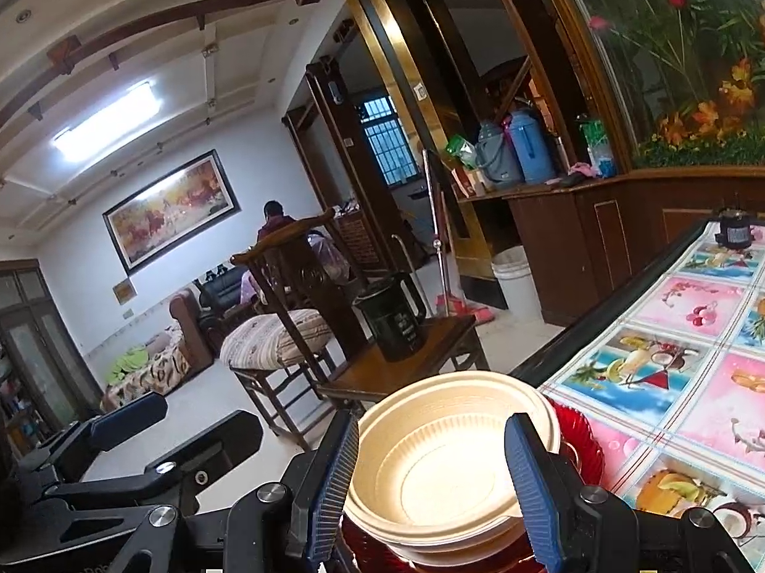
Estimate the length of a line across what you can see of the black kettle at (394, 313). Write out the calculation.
Physical span ~ 24.3 cm
Opposite edges: (377, 282), (416, 351)
Span in the image = sqrt((416 - 377)**2 + (351 - 282)**2) = 79 px
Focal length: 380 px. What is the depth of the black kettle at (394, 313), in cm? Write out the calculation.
Depth = focal length * physical span / span in the image = 380 * 24.3 / 79 = 116.9 cm
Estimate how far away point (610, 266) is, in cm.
149.4
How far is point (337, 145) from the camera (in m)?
3.413
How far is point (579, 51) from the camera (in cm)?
109.4
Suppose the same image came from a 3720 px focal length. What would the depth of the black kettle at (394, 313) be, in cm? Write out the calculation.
Depth = focal length * physical span / span in the image = 3720 * 24.3 / 79 = 1144.3 cm
